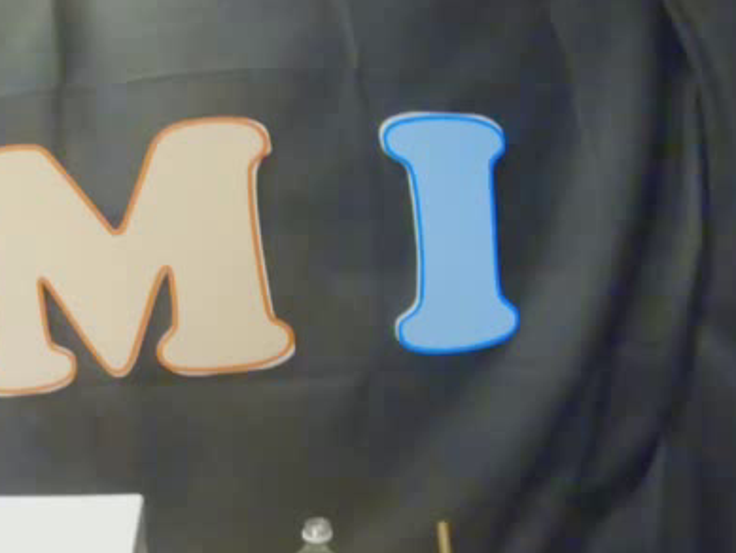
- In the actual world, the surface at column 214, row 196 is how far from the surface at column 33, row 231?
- 20.7 centimeters.
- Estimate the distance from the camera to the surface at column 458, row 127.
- 70.3 centimeters.
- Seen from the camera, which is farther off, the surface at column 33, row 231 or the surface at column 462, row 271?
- The surface at column 462, row 271.
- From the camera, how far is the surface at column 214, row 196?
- 63.7 centimeters.
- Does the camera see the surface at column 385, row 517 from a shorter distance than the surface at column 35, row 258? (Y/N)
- N.
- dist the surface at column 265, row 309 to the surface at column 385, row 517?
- 32.5 centimeters.
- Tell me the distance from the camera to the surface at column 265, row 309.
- 65.7 centimeters.
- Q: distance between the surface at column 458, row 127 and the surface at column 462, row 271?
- 18.7 centimeters.
